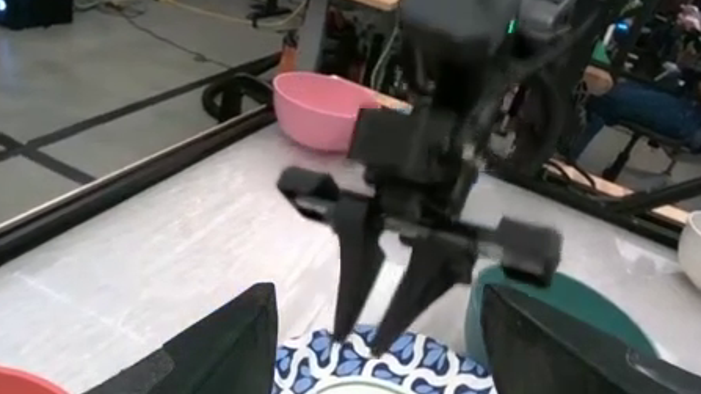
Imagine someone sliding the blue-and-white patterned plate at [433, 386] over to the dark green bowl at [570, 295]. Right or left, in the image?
right

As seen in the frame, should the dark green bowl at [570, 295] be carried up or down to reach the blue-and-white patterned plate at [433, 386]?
down

